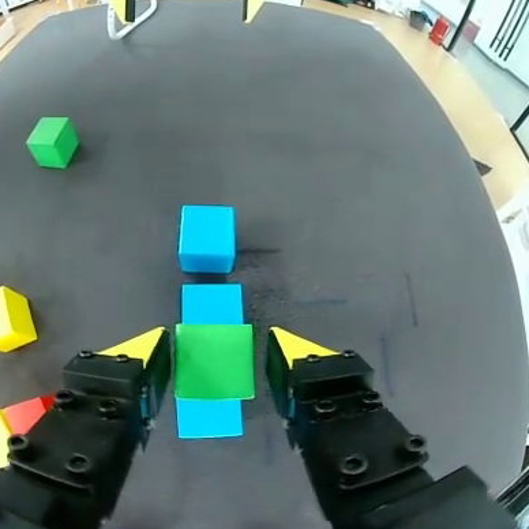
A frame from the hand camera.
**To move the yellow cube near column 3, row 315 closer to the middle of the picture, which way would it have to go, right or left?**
right

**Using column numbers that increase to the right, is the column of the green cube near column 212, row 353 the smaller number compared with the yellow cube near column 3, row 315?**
no

